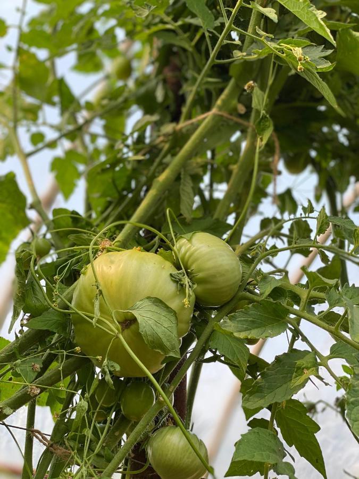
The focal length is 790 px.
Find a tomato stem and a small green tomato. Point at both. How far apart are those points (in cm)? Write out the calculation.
Tomato stem: at (166, 402), depth ≈ 58.2 cm
Small green tomato: at (136, 400), depth ≈ 63.4 cm
Gap across the image ≈ 2.6 cm
Depth gap = 63.4 - 58.2 = 5.2 cm
Distance = sqrt(gap across the image^2 + depth gap^2) = sqrt(2.6^2 + 5.2^2) = 5.8 cm
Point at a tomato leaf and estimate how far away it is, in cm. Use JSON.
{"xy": [281, 379], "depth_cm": 60.0}
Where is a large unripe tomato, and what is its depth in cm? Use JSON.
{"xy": [120, 296], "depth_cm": 61.6}
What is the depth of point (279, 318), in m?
0.609
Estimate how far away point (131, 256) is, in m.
0.629
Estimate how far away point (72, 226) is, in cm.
93.1
